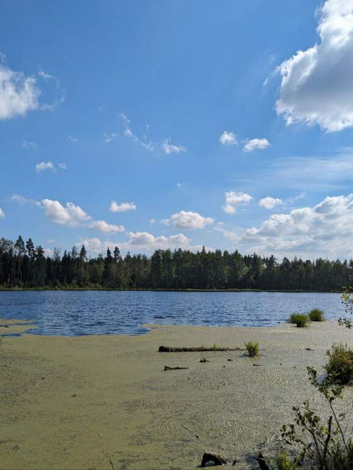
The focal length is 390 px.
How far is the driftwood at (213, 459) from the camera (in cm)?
496.1
